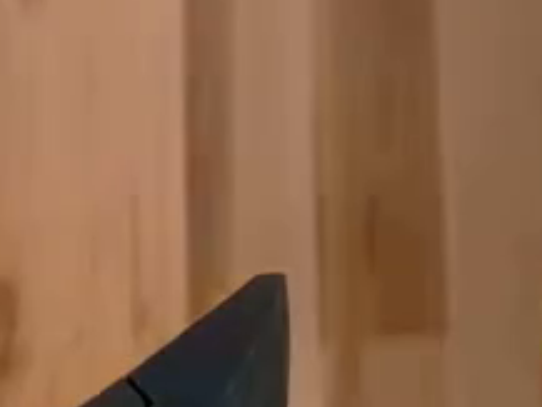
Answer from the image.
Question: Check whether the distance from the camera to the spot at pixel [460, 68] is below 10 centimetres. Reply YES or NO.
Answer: NO

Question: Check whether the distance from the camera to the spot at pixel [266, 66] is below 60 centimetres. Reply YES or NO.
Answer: YES

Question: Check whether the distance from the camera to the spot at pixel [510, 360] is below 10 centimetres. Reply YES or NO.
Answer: NO

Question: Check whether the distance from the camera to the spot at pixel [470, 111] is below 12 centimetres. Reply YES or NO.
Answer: NO

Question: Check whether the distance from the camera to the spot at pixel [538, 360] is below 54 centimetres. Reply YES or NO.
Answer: YES

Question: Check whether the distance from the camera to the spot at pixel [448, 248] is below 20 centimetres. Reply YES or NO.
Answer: NO

